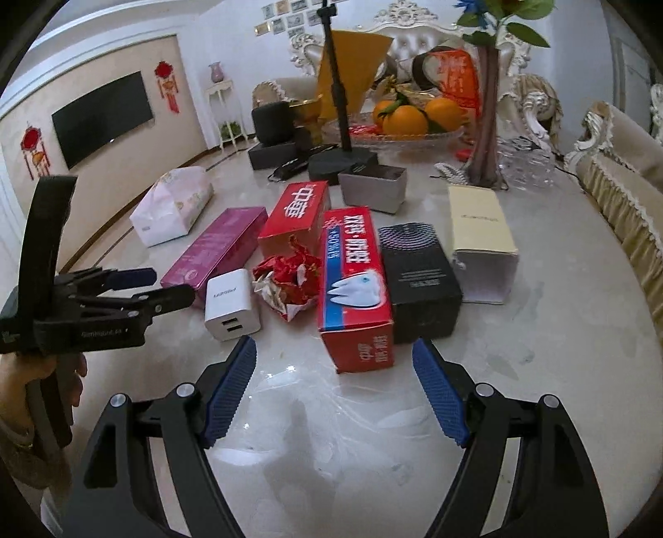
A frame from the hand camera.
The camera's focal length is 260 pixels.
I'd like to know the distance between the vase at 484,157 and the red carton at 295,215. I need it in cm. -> 25.6 cm
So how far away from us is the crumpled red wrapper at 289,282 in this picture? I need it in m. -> 0.171 m
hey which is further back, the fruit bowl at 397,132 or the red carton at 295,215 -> The fruit bowl
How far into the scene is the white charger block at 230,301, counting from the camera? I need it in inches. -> 6.5 in
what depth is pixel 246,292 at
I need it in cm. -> 17.1 cm
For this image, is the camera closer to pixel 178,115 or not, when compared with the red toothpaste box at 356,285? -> Nope
